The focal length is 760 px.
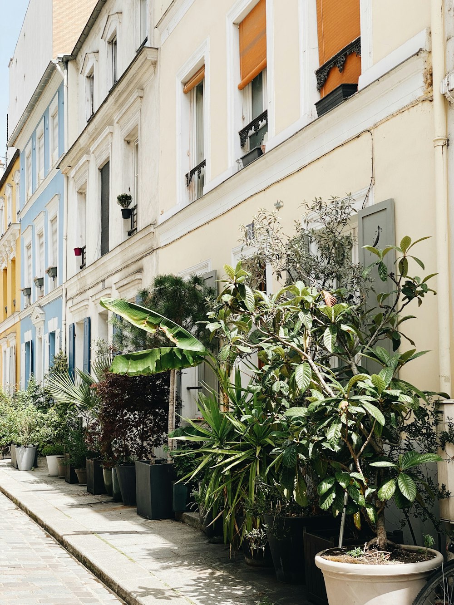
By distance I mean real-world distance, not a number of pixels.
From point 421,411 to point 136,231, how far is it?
9574mm

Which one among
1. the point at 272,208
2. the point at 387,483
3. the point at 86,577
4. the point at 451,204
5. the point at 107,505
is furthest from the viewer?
the point at 107,505

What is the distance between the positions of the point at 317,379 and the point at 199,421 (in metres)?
4.60

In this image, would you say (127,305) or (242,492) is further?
(127,305)

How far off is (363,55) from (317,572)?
4.56 meters

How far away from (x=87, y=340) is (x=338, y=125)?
11.0 m

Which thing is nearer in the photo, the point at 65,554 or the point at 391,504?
the point at 391,504

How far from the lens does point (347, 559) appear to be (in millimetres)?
4949

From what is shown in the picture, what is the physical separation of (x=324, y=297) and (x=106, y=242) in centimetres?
1150

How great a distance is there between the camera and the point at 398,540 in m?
5.58

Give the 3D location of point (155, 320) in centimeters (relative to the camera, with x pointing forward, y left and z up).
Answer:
(774, 73, -18)

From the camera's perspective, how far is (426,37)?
241 inches

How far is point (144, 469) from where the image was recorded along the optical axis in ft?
30.7

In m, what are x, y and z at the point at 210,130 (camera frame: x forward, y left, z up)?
(10.72, 0.23, 2.43)

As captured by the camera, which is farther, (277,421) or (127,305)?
(127,305)

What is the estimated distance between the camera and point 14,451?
16141 millimetres

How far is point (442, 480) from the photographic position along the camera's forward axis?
5203 millimetres

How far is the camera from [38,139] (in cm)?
2322

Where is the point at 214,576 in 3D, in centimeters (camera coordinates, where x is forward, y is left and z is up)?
(643, 10, -232)

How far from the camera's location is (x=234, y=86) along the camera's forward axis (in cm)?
1006

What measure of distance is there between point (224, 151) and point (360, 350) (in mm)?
5143

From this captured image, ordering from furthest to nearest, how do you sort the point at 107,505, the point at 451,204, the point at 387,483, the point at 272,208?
the point at 107,505 > the point at 272,208 > the point at 451,204 > the point at 387,483

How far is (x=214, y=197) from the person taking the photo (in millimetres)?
10391
